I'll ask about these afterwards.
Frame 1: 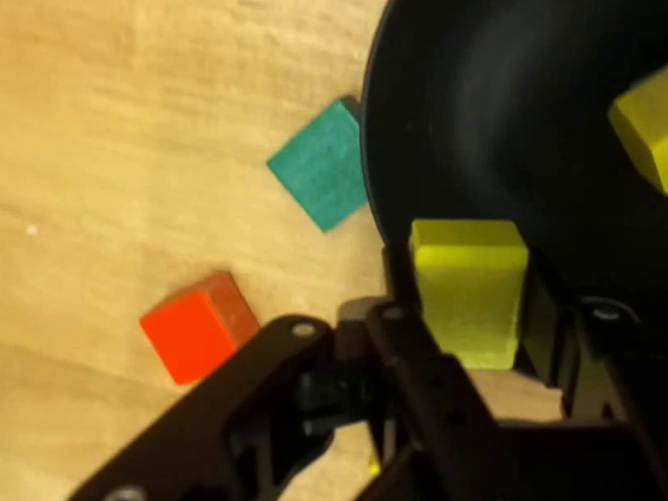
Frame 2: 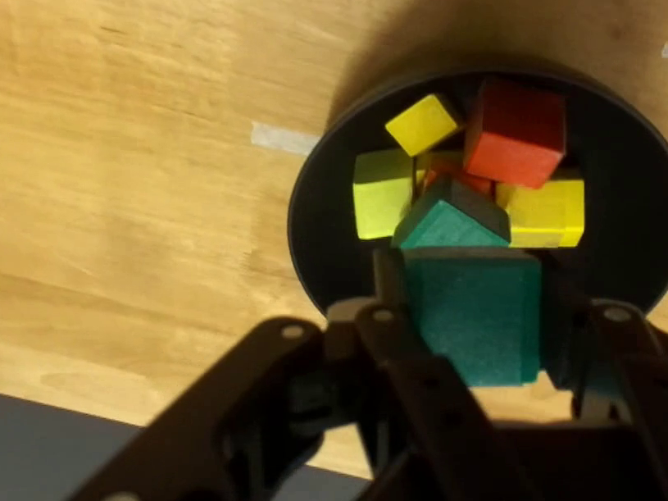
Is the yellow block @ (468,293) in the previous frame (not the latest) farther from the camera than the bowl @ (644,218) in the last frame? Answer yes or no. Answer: No.
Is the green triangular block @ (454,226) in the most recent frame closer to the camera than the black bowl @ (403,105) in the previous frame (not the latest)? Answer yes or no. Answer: No.
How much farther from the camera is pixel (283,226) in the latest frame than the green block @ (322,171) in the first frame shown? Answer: 4.7 inches.
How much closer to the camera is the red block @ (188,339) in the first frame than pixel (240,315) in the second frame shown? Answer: 5.3 inches.
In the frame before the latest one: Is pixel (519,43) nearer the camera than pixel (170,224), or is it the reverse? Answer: Pixel (519,43).
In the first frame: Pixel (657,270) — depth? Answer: 9.0 inches.
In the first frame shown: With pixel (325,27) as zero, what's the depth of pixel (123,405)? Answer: 3.2 inches.
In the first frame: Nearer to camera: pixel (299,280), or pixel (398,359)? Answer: Pixel (398,359).
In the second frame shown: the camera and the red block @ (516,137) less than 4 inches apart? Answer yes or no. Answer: No.
